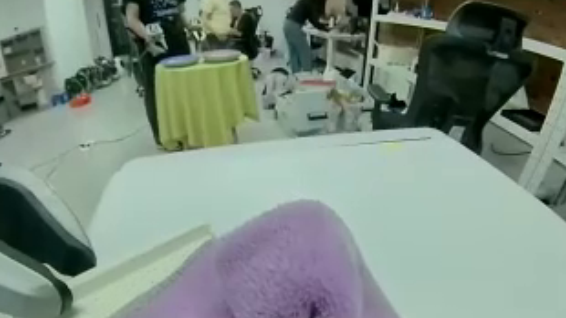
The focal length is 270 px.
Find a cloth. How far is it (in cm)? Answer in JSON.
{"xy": [203, 99], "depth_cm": 156.3}
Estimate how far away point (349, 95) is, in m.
2.495
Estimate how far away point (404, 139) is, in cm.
49.8
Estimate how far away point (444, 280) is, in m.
0.249
